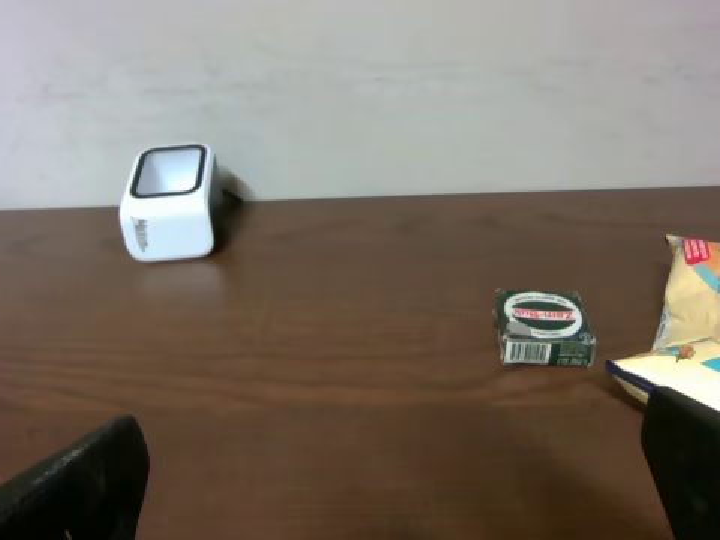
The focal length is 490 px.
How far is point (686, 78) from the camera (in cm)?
52.0
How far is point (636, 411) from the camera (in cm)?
30.7
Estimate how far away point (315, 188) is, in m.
0.601
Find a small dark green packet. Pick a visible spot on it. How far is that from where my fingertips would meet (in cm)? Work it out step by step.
Where the fingertips would meet: pixel (378, 446), depth ~ 9.5 cm
Small dark green packet: pixel (545, 336), depth ~ 33.8 cm
Ahead = object depth - fingertip depth = 33.8 - 9.5 = 24.3 cm
Right of the fingertips ~ 11.5 cm
Down from the fingertips ~ 1.3 cm
Total distance = sqrt(ahead**2 + right**2 + down**2) = sqrt(24.3**2 + 11.5**2 + 1.3**2) = 26.9 cm
